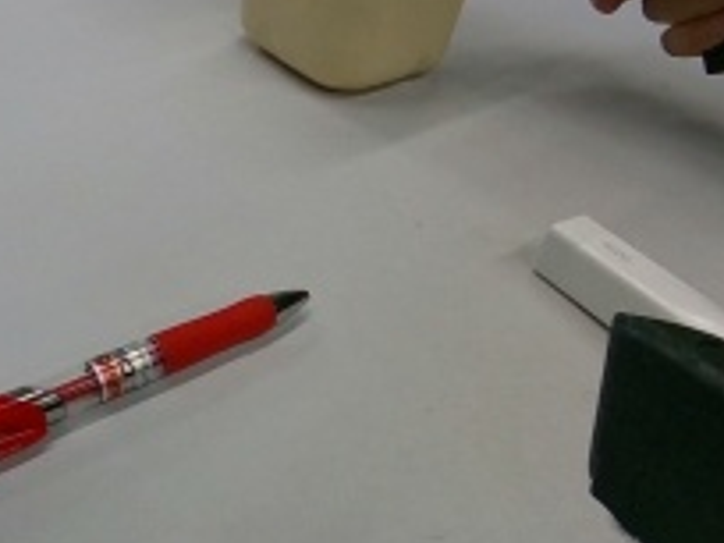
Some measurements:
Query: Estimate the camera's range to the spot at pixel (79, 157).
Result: It's roughly 10.9 inches from the lens.
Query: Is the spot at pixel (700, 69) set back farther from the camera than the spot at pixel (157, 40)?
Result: Yes.
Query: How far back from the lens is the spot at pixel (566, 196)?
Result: About 13.2 inches.
